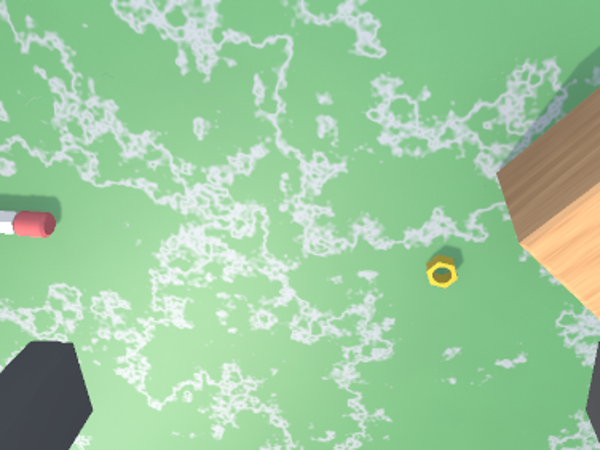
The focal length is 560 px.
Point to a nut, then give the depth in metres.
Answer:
[441, 278], 0.192 metres

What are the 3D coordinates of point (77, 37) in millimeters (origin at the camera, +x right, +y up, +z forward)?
(-66, 57, 175)

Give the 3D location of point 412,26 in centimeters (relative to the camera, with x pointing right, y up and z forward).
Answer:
(3.2, 5.7, 15.4)

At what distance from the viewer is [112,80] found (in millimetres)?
180

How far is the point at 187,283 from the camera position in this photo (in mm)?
215

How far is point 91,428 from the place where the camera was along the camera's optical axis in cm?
26.5

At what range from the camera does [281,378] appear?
0.761 feet

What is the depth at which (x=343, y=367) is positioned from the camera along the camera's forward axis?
22.4 centimetres

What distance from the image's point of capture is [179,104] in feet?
0.59

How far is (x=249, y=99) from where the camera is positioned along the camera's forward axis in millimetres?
175

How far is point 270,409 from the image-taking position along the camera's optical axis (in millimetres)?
242
